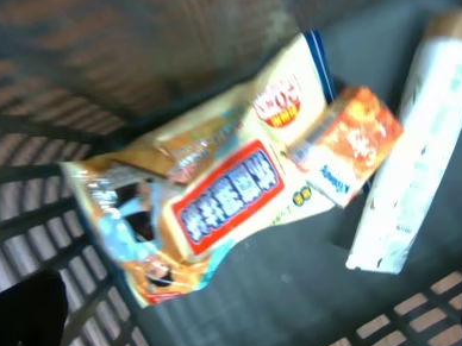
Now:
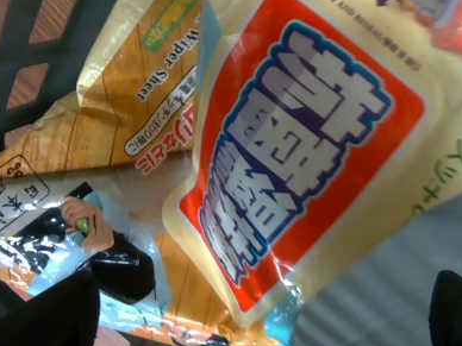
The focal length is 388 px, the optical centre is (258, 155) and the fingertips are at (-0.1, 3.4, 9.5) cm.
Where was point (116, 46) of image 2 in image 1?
[180, 132]
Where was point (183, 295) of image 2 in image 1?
[166, 246]
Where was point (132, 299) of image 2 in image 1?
[145, 239]
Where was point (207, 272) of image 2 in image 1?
[177, 238]
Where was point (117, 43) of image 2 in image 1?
[181, 131]
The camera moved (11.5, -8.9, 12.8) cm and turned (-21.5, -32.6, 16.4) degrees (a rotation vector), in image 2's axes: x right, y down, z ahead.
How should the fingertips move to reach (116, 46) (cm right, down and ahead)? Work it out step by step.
Match in image 1: (180, 132)
Lens distortion: small
With the camera's turn undone = (180, 132) rotated by (21.5, 32.6, -16.4) degrees = (383, -40)
Parallax in x = 383 - 116 = 267 px
Pixels from centre = 383 - 258 = 125 px
Depth = (focal length · move right - pixels from centre · move ahead) / parallax = (388 · 11.5 - 125 · 12.8) / 267 = (4462 - 1600) / 267 = 2862 / 267 = 10.7 cm
Right of the camera = (x - centre x) · depth / focal length = (116 - 258) · 10.7 / 388 = -3.9 cm
Down from the camera = (y - centre y) · depth / focal length = (46 - 155) · 10.7 / 388 = -3.0 cm
Offset = (right, down, depth) - fingertips = (-3.9, -3.0, 10.7) - (-0.1, 3.4, 9.5) = (-3.8, -6.4, 1.2) cm
Would the fingertips close on that exact spot? no
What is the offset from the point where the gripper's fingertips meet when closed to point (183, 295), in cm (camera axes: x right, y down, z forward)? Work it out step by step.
Match in image 1: (166, 246)
Lens distortion: small
With the camera's turn undone = (166, 246) rotated by (21.5, 32.6, -16.4) degrees = (402, 86)
Parallax in x = 402 - 183 = 219 px
Pixels from centre = 402 - 258 = 144 px
Depth = (focal length · move right - pixels from centre · move ahead) / parallax = (388 · 11.5 - 144 · 12.8) / 219 = (4462 - 1843.2) / 219 = 2618.8 / 219 = 12.0 cm
Right of the camera = (x - centre x) · depth / focal length = (183 - 258) · 12.0 / 388 = -2.3 cm
Down from the camera = (y - centre y) · depth / focal length = (295 - 155) · 12.0 / 388 = 4.3 cm
Offset = (right, down, depth) - fingertips = (-2.3, 4.3, 12.0) - (-0.1, 3.4, 9.5) = (-2.2, 0.9, 2.5) cm
Would the fingertips close on that exact spot? no
